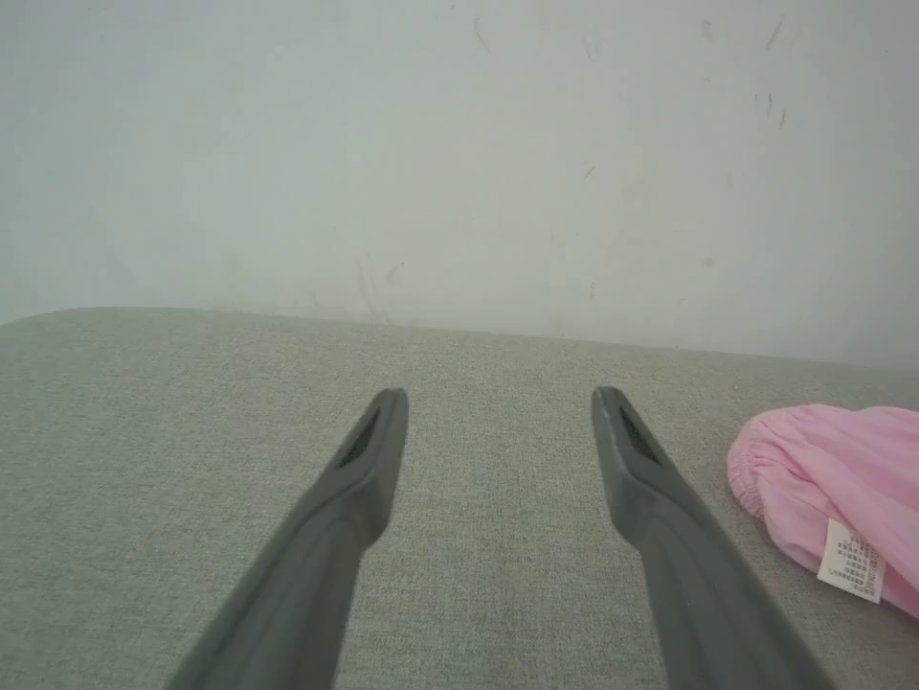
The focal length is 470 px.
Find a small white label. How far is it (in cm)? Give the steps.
Pixel: (853, 563)
Endpoints: (825, 549), (883, 573)
Size in the image = sqrt((883 - 825)^2 + (573 - 549)^2) = 63 px
True size ≈ 2.7 cm
Distance from the camera = focal length * true size / size in the image = 470 * 2.7 / 63 = 20.1 cm
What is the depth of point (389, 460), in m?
0.09
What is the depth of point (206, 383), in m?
0.30
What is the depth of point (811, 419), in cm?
24.2
